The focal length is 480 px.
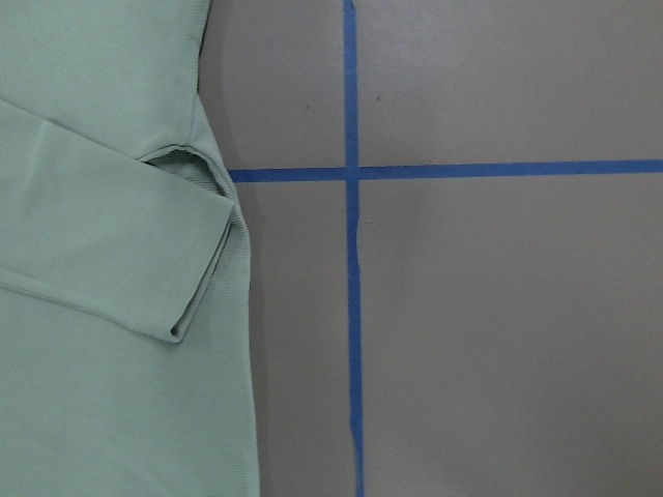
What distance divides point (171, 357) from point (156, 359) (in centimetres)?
1.2

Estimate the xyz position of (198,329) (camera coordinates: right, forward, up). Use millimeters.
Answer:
(-104, 369, -64)

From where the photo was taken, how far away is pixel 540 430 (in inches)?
14.19

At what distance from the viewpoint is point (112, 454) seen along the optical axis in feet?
1.22

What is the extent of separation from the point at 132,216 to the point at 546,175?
31.9 centimetres

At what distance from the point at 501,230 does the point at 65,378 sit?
35.6cm

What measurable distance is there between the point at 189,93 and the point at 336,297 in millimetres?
190

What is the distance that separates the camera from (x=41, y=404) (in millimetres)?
374

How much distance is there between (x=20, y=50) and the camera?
14.85 inches

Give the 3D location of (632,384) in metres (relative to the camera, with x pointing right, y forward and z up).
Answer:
(0.225, 0.359, -0.104)

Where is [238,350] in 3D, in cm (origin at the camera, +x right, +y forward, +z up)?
(-7.2, 36.5, -7.9)

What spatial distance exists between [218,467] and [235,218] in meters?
0.19

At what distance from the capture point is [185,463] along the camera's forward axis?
1.207ft

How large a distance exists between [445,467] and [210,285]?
22.6 cm

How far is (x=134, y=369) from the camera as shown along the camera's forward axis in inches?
14.63

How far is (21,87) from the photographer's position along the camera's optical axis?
37.7 centimetres

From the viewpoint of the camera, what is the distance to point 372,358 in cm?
36.6

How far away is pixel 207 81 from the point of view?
373 mm
